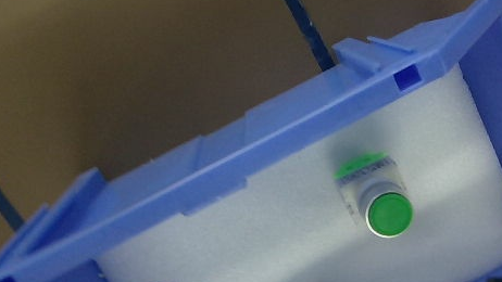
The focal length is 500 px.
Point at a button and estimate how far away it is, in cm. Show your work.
Position in the image: (381, 209)
Edge pixels: (373, 231), (406, 198)
Span in pixels = √((406 - 373)² + (231 - 198)²) = 47 px
Real span ≈ 2.8 cm
Depth = focal length · real span / span in pixels = 500 · 2.8 / 47 = 29.8 cm
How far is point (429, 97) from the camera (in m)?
0.342
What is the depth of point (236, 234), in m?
0.346
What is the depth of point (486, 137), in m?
0.352
